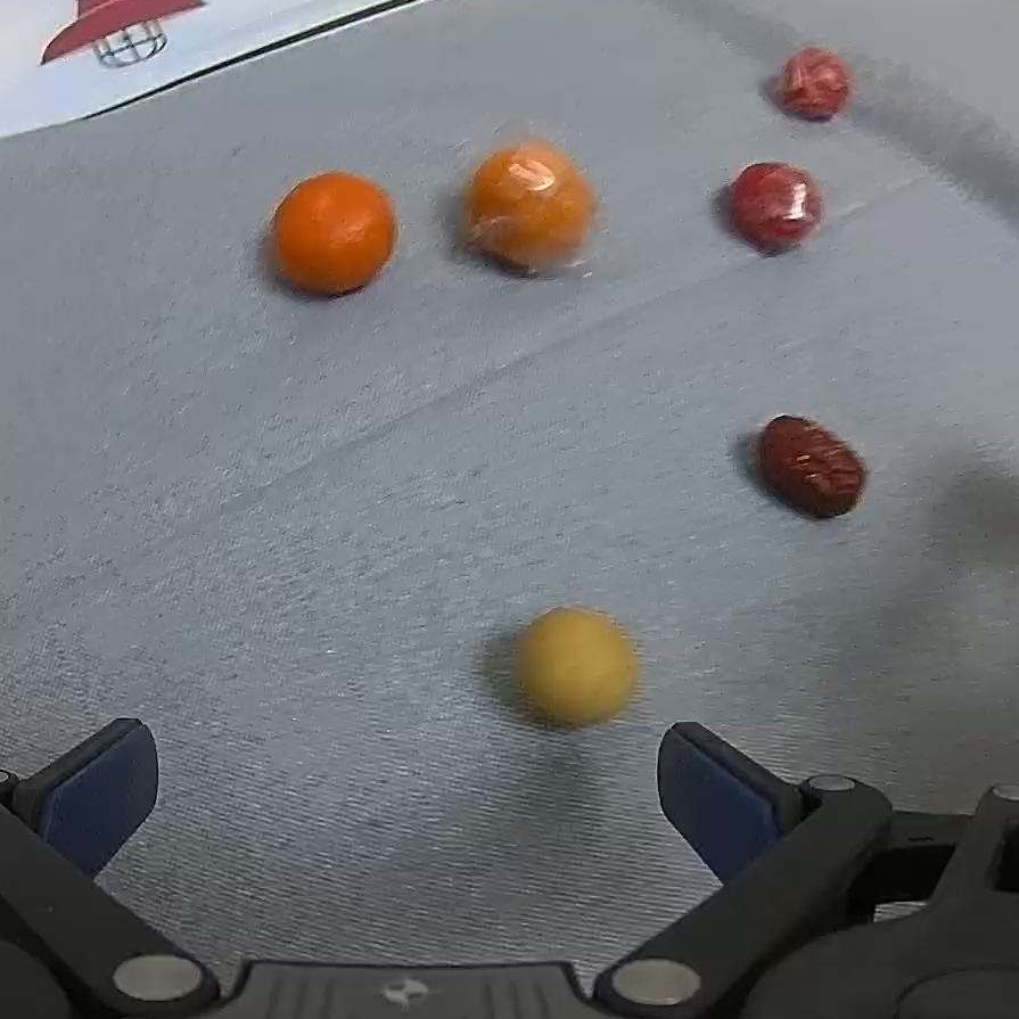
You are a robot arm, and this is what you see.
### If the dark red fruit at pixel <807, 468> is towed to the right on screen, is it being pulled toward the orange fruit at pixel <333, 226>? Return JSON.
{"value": "no"}

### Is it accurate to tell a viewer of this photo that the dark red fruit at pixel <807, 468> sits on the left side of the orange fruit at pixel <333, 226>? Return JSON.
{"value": "no"}

